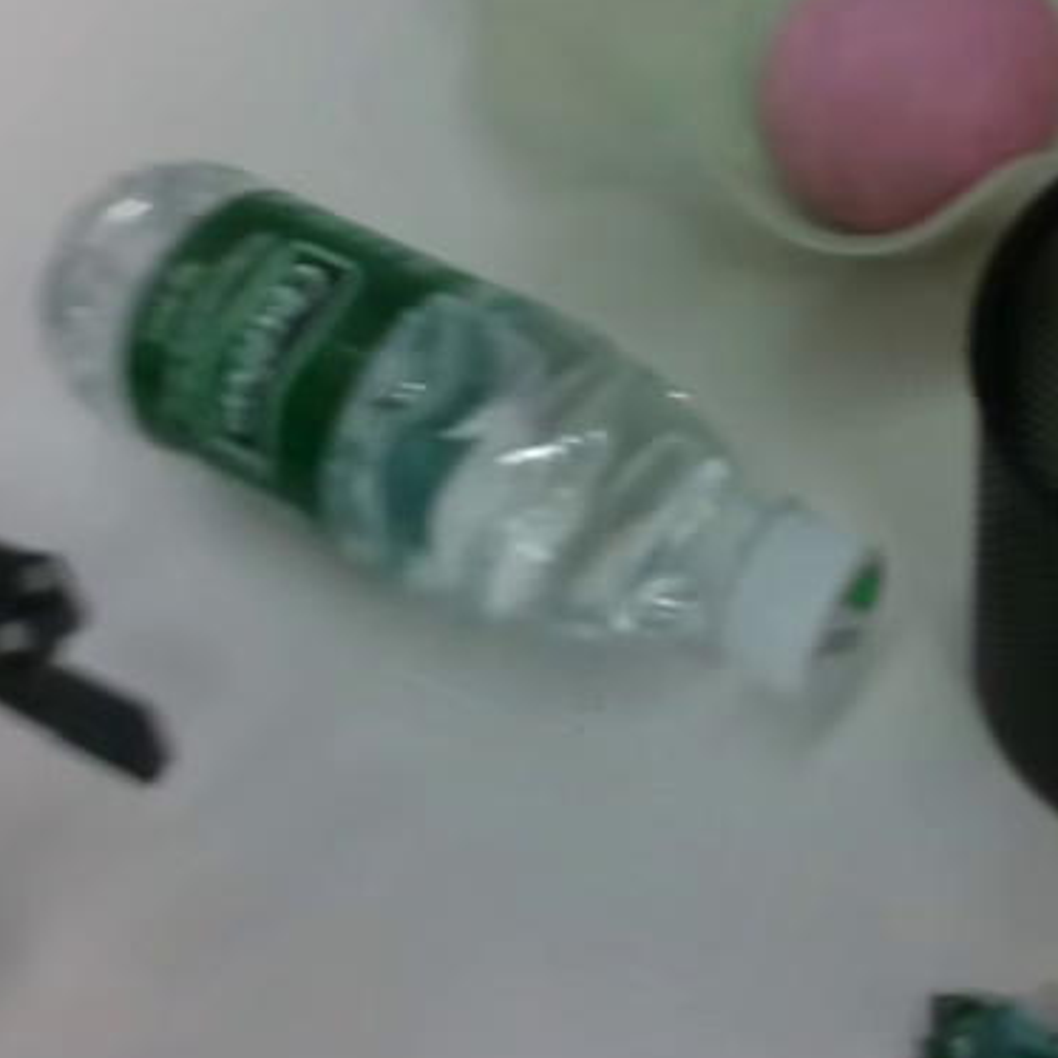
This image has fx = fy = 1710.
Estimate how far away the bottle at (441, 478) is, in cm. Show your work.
Real size ≈ 5.8 cm
Edges: (392, 578), (531, 301)
Apparent size = sqrt((531 - 392)^2 + (578 - 301)^2) = 310 px
Depth = focal length * real size / apparent size = 1710 * 5.8 / 310 = 32.0 cm
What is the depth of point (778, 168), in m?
0.363
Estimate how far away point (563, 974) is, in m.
0.306
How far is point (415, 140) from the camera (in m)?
0.427
